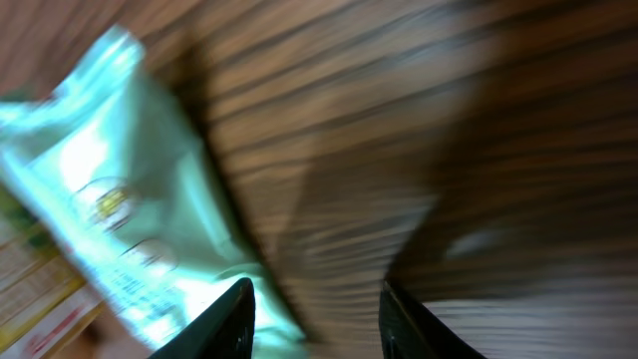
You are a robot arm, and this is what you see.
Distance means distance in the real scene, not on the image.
How far is point (608, 116) located from point (37, 188)?

14.8 centimetres

What's the distance between point (458, 18) and point (196, 102)?

6.7 centimetres

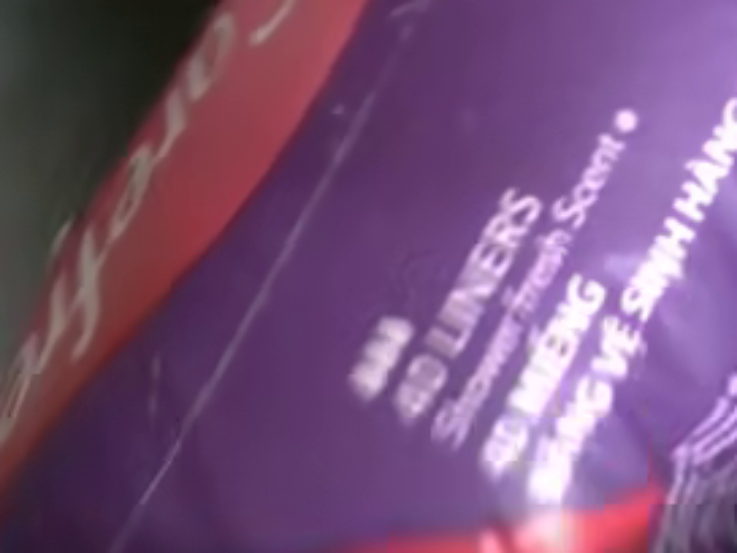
How far is point (212, 277) located from point (283, 245)?

0.6 centimetres

What's the distance between point (74, 158) and point (372, 60)?

5.8 centimetres

